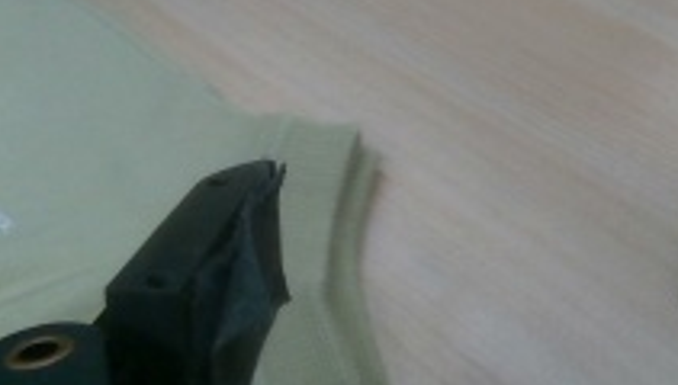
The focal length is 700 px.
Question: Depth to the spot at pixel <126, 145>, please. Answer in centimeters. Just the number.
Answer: 20

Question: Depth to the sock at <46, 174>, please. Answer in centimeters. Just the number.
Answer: 20

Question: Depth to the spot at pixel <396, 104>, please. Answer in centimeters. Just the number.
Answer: 19

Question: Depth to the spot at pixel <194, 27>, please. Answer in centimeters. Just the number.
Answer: 22

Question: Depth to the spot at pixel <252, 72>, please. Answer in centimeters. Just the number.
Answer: 21

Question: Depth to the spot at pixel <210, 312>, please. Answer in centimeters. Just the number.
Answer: 7

